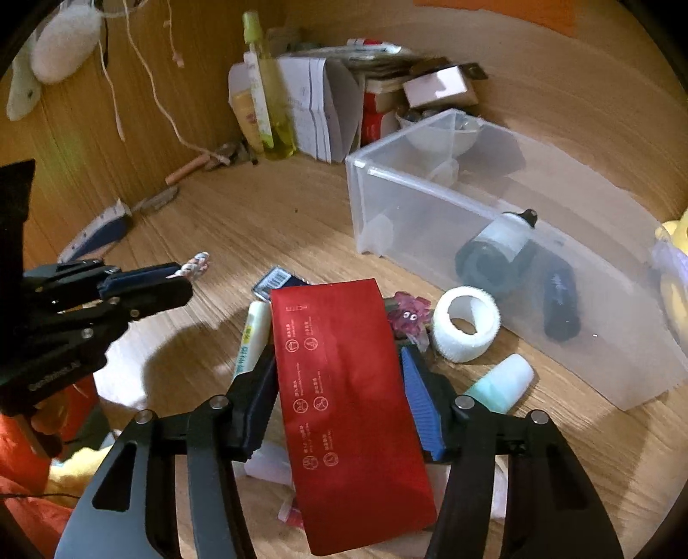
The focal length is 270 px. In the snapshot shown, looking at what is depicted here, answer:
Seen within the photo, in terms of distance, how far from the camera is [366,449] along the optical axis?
0.086 meters

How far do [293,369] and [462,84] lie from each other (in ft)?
0.989

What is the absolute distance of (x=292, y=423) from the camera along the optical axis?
0.090 meters

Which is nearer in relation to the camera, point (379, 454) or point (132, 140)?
point (379, 454)

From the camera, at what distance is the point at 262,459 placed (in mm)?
99

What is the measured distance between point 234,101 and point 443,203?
33.4cm

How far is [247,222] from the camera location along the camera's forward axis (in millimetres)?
242

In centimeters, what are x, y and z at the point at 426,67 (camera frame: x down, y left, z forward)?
(-23.5, -9.3, 20.1)

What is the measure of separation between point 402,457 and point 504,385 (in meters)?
0.069

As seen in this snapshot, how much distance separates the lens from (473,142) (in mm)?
210

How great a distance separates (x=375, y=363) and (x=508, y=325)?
0.099 meters

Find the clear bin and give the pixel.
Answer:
(430, 215)

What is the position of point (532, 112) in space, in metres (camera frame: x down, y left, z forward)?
(-0.210, -0.234, 0.203)

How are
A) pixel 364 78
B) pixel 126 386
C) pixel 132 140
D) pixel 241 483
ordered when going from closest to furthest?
pixel 241 483 < pixel 126 386 < pixel 364 78 < pixel 132 140

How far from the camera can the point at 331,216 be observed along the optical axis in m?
0.233

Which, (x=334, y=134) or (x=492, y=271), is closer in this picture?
(x=492, y=271)

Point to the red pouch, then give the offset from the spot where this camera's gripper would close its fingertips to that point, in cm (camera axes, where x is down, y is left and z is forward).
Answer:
(344, 387), offset (0.4, -0.1, -2.9)

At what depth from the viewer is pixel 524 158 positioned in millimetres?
180

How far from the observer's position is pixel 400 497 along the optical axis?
74mm
